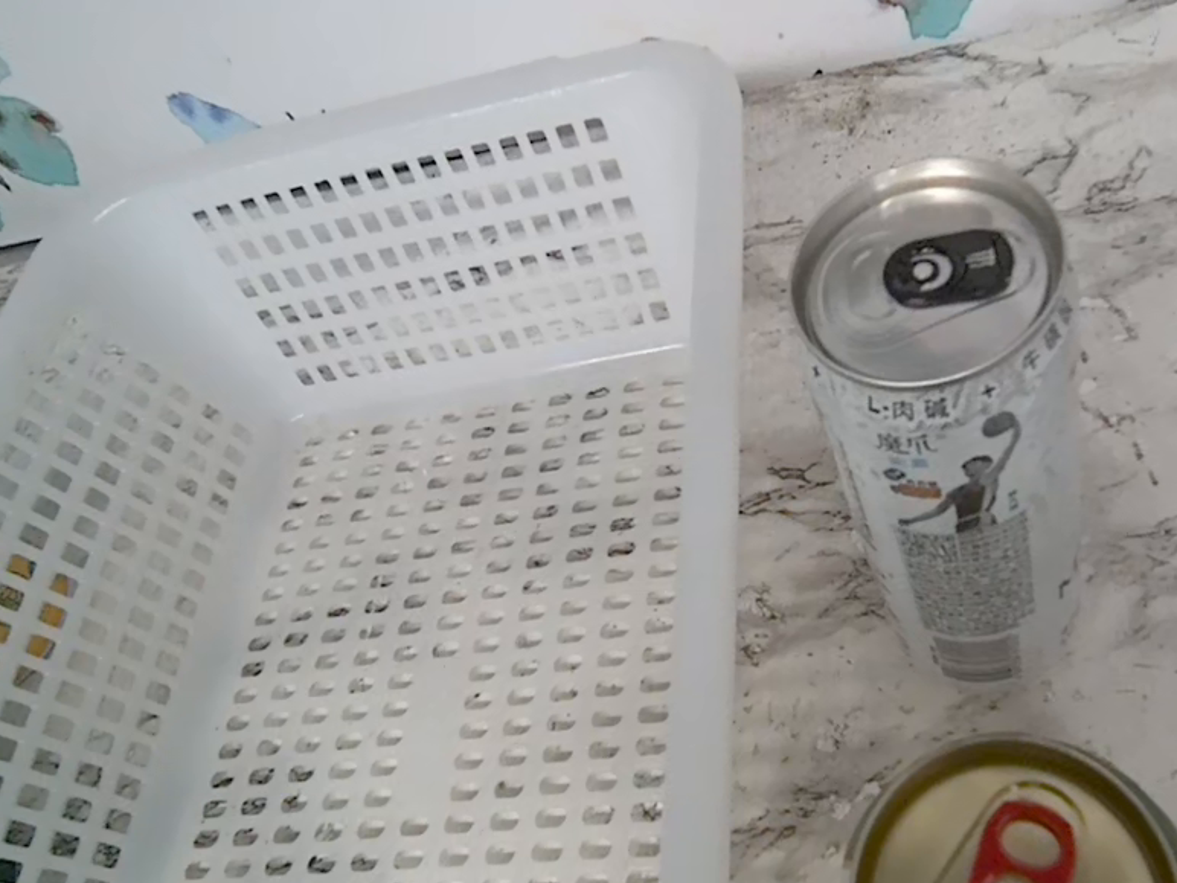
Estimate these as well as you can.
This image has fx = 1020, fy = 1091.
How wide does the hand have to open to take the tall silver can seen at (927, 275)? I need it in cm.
approx. 4.9 cm
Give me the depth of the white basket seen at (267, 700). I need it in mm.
approx. 365 mm
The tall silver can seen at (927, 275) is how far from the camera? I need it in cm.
approx. 20.0 cm
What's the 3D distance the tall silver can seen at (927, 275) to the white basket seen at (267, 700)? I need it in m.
approx. 0.283 m
